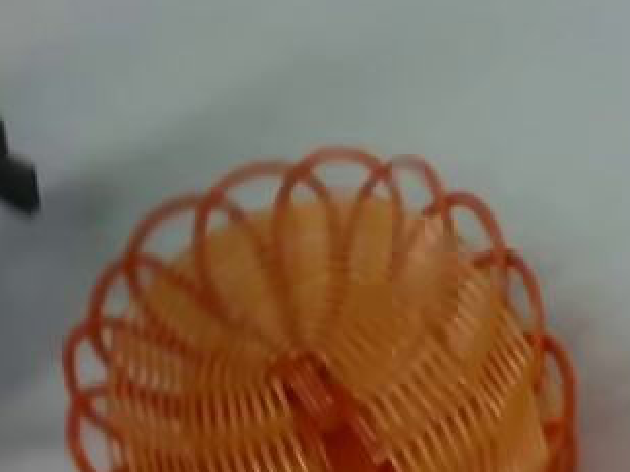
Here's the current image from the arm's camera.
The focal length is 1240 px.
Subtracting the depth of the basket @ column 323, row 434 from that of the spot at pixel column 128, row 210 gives 12.6cm.
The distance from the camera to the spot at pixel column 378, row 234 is 37.5cm.
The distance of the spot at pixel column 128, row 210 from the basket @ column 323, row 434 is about 16.0cm.
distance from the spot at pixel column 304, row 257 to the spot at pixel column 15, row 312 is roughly 12.4cm
